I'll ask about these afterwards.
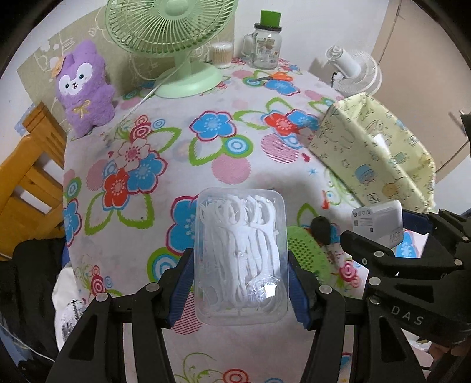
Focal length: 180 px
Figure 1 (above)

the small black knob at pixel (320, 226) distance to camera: 22 centimetres.
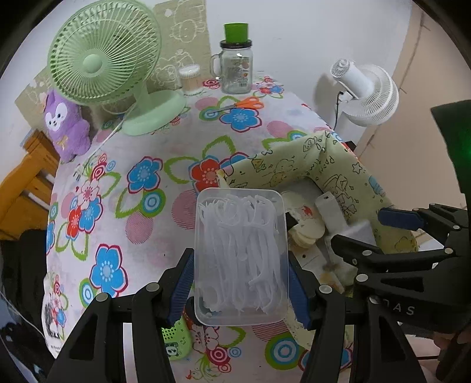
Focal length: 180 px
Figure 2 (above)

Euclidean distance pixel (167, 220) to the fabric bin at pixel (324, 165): 23 centimetres.
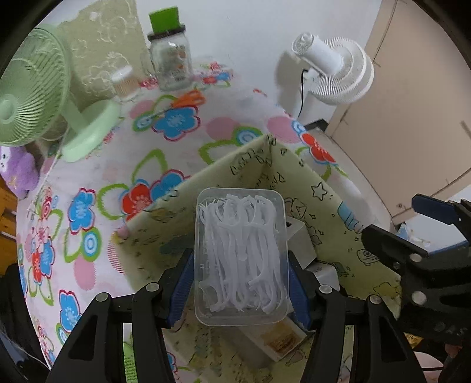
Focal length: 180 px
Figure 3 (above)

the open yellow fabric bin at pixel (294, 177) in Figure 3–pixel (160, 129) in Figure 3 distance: 24 centimetres.
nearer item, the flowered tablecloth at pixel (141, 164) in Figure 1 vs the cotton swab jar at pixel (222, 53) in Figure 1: The flowered tablecloth.
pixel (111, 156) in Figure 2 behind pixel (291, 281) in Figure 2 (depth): 23 centimetres.
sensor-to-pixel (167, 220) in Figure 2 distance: 25 centimetres.
